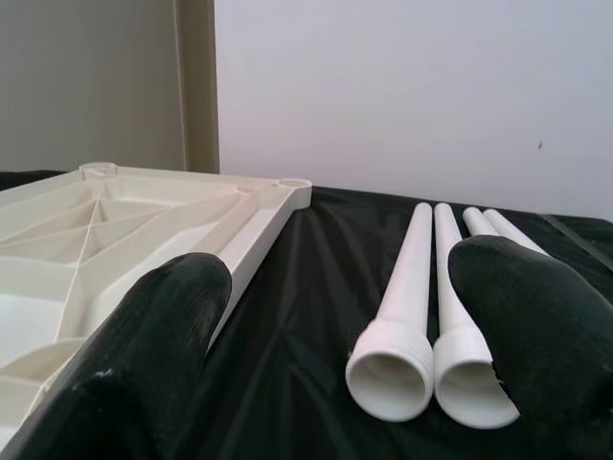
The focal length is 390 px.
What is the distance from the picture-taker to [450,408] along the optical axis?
0.204 metres

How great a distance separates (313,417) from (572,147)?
1.895 ft

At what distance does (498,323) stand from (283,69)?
611 millimetres

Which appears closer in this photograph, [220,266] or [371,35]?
[220,266]

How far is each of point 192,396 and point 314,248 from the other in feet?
1.198

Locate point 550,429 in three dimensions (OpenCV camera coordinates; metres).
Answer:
(0.041, 0.035, 0.065)

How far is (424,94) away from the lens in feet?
1.948

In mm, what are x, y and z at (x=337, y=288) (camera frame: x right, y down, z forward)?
(28, 60, 356)

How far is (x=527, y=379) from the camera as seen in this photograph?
0.070 m

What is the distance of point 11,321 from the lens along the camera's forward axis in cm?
26.9

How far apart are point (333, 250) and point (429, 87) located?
1.068 ft

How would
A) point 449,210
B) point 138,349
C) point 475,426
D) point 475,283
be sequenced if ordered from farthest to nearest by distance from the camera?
point 449,210 > point 475,426 > point 475,283 > point 138,349

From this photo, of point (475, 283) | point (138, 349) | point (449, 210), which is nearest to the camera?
point (138, 349)

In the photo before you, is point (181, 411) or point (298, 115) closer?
point (181, 411)

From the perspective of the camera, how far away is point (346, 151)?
63.6 centimetres

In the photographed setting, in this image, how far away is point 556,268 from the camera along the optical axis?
0.072 m

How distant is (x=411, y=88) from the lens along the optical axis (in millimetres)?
595

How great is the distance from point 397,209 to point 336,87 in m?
0.216

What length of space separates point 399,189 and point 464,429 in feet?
1.539

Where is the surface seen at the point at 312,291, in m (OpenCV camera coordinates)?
(0.005, 0.061, 0.350)

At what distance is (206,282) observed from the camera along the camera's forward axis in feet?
0.275

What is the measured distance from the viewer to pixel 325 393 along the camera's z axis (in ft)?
0.745

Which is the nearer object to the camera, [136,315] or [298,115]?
[136,315]
